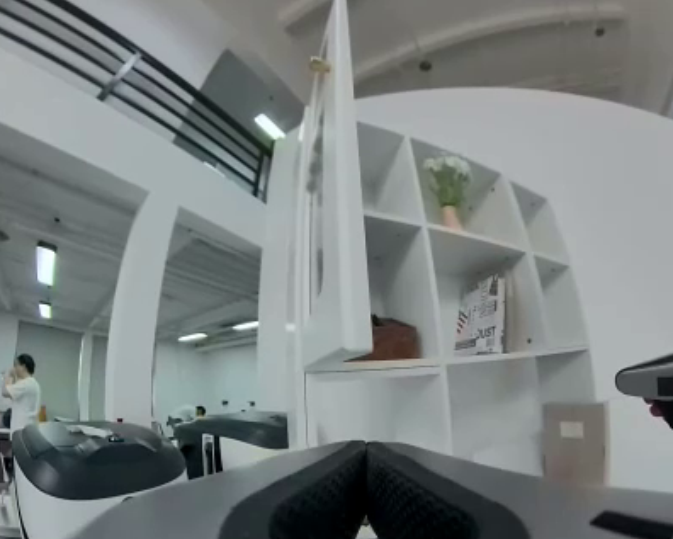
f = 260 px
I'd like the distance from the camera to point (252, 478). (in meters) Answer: It's about 0.067 m away.
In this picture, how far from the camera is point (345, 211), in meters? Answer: Somewhere near 0.161 m.
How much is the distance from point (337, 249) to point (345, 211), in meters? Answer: roughly 0.024 m
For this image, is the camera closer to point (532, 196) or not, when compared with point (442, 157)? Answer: no
